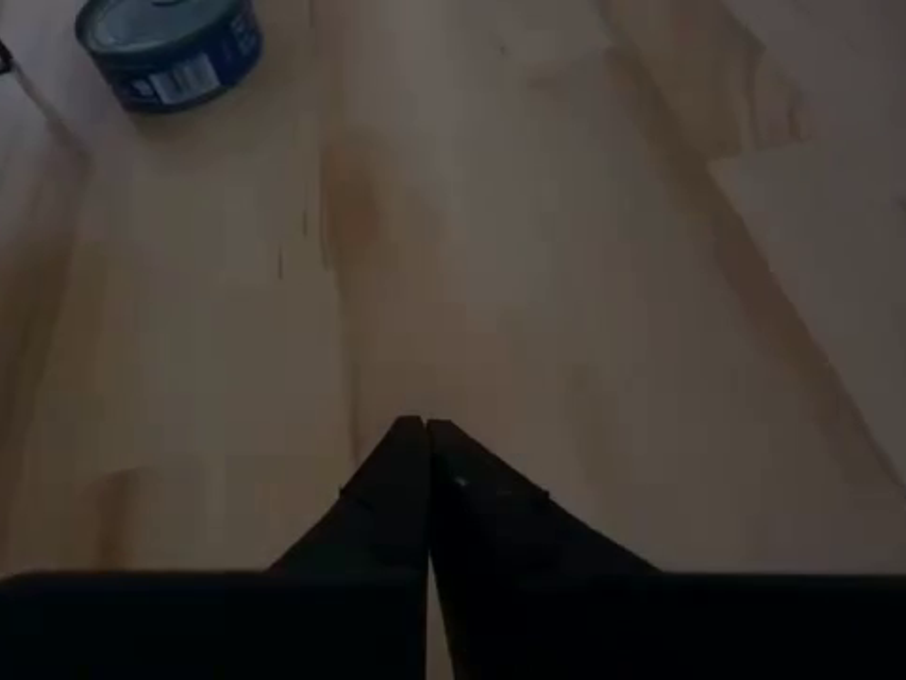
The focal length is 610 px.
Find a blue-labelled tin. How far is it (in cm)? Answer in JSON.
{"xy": [176, 48], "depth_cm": 27.4}
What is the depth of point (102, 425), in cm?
20.6
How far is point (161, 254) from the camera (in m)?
0.246
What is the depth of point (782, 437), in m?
0.164
